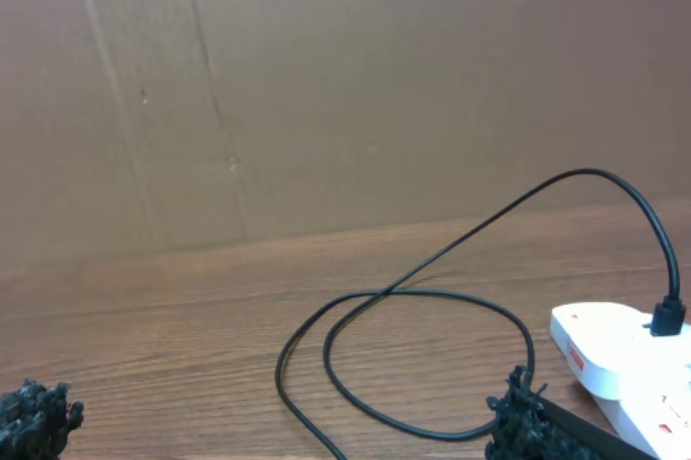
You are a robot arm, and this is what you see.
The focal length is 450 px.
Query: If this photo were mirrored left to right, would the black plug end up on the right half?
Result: no
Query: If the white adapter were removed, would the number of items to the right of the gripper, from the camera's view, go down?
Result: yes
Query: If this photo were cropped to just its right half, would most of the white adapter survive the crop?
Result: yes
